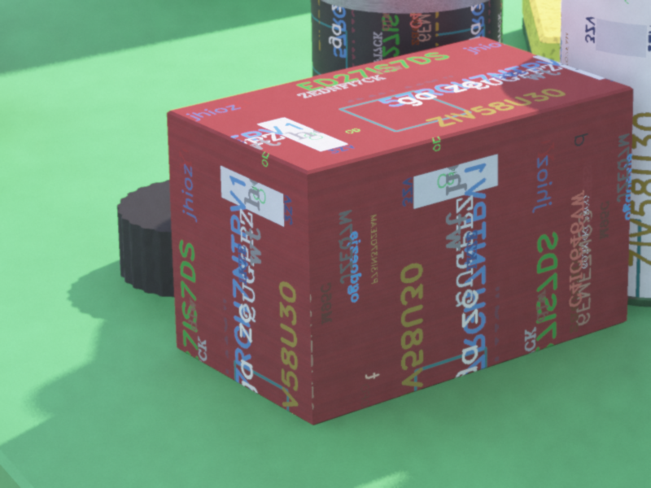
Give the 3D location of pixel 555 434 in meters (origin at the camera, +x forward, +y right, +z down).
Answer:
(0.714, 0.067, 0.055)

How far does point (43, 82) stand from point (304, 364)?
1.185ft

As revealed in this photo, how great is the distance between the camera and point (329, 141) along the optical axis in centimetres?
71.7

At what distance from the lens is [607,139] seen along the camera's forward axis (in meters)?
0.761

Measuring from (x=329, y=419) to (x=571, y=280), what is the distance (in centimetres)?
9.7

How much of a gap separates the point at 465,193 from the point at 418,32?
0.101 meters

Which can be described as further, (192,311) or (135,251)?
(135,251)

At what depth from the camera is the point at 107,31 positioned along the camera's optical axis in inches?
43.91

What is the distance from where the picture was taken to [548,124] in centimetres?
74.4

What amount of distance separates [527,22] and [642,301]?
0.293 metres

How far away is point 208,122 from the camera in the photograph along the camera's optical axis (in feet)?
2.415

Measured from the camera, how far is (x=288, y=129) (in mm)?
728

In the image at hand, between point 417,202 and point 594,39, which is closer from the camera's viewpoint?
point 417,202

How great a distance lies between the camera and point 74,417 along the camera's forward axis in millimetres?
731

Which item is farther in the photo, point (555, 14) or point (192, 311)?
point (555, 14)

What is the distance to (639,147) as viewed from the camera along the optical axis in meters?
0.779

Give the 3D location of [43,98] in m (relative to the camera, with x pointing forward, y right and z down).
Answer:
(1.023, -0.117, -0.060)
